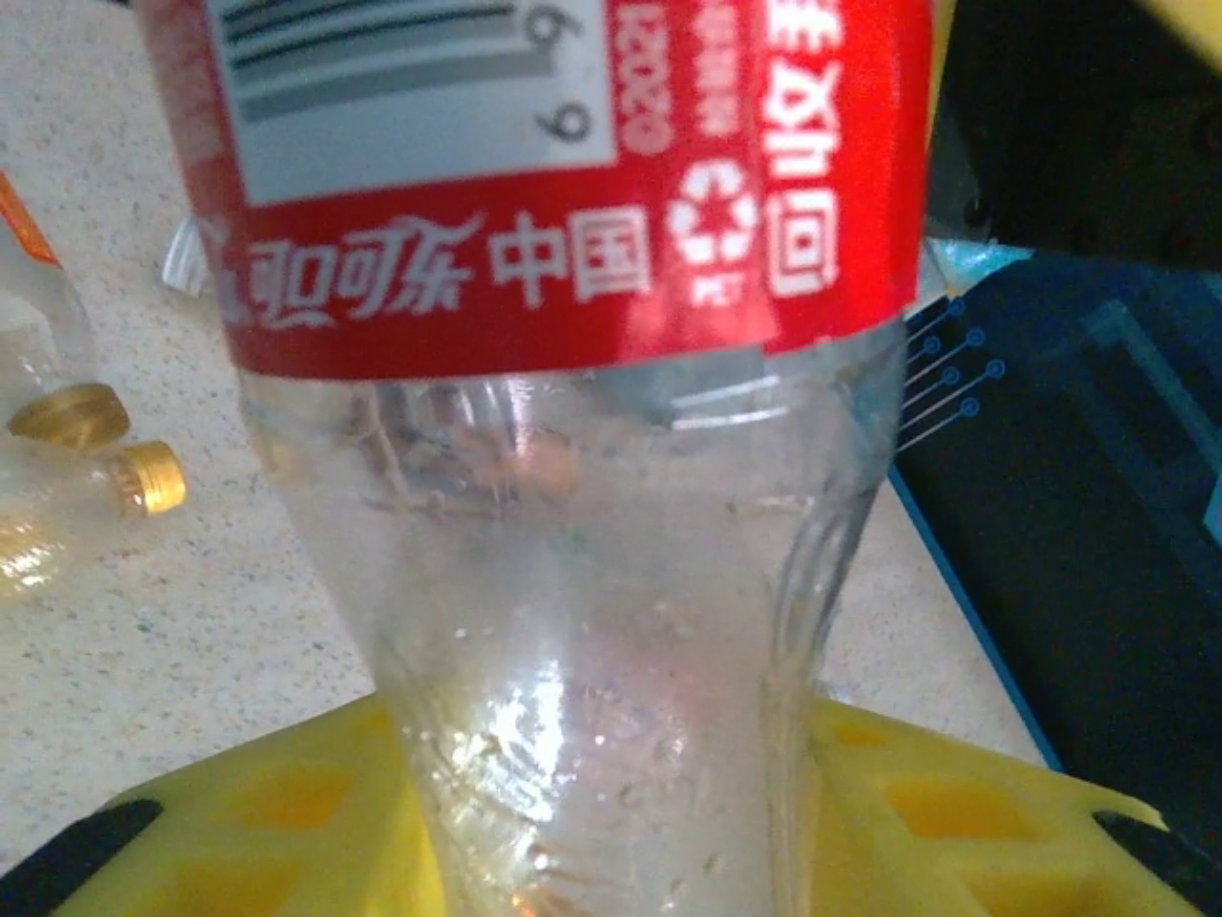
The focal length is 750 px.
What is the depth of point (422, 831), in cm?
6.8
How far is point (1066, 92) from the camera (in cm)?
12.3
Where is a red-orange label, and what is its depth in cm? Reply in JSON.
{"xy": [447, 190], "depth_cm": 4.9}
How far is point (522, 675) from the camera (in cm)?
6.5
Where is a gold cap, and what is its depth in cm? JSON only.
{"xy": [79, 415], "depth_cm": 30.3}
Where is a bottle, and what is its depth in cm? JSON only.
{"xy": [566, 335], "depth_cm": 5.3}
